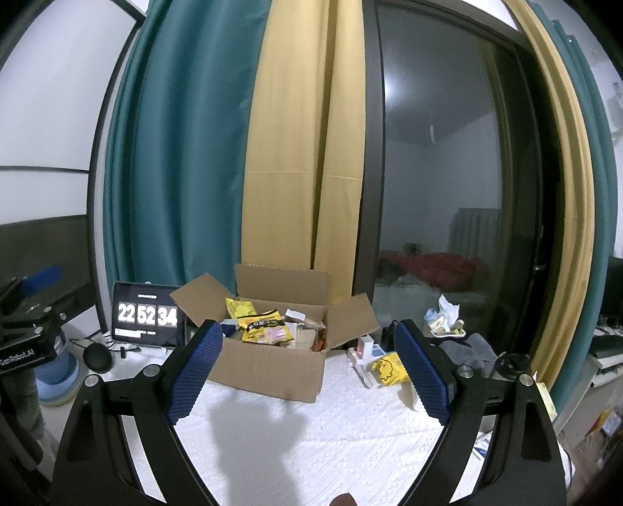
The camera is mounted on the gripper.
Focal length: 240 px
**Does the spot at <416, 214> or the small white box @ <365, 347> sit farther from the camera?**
the spot at <416, 214>

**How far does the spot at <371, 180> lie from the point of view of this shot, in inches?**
approximately 24.9 inches

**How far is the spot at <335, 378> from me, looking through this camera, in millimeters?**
approximately 530 millimeters

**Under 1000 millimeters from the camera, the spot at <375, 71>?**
yes

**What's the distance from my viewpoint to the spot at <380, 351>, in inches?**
approximately 23.6 inches

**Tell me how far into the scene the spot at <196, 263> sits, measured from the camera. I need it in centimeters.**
approximately 63.4 centimeters

